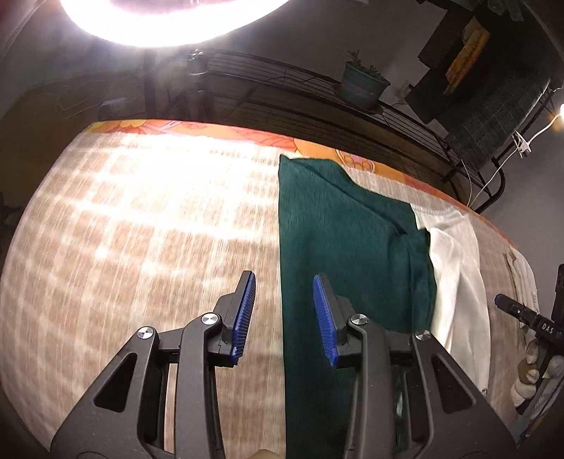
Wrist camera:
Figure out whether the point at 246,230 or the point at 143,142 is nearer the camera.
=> The point at 246,230.
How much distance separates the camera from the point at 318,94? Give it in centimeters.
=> 54.4 centimetres.
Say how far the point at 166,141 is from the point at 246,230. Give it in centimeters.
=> 13.7 centimetres.
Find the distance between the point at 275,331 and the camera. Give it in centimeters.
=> 12.9 centimetres.
